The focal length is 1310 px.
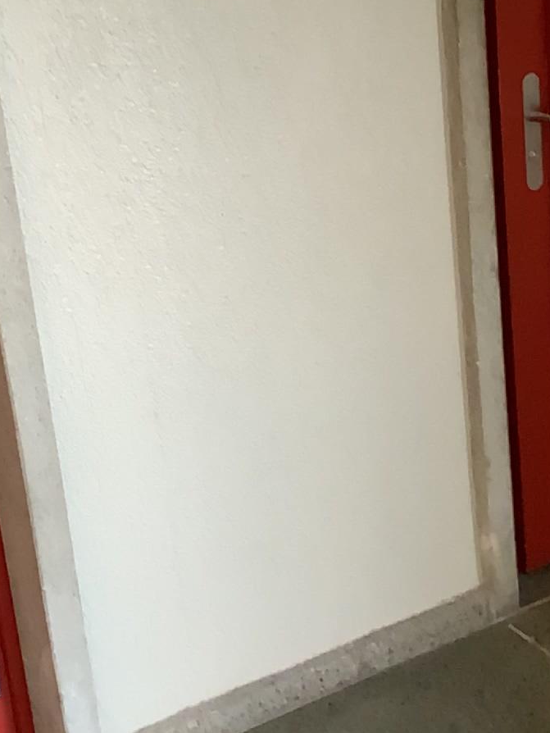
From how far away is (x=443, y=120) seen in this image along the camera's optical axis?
241cm

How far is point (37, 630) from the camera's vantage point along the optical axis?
2.29 metres

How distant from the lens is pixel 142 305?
2.20 meters

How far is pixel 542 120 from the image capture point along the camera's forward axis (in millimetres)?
2600

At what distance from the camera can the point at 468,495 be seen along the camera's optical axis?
2.71m

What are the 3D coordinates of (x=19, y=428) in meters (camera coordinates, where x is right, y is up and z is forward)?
(-0.42, -0.10, 2.13)

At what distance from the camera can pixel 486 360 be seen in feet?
8.60

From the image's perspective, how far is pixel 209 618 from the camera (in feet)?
8.11

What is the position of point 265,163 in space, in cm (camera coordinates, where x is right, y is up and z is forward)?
(-2, 35, 224)

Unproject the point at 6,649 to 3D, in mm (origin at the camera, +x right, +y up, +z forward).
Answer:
(-478, -502, 2356)

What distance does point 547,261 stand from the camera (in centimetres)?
272

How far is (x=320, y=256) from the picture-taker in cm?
236
